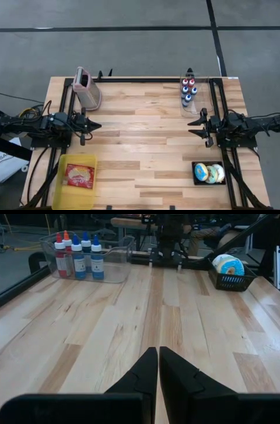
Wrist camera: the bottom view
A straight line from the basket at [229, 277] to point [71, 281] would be 46.1 centimetres long.
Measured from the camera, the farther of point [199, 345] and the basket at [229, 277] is the basket at [229, 277].
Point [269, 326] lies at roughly 41.4 centimetres from the camera.
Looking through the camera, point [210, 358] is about 32.2 centimetres away.
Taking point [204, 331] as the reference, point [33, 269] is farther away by 25.9 centimetres.
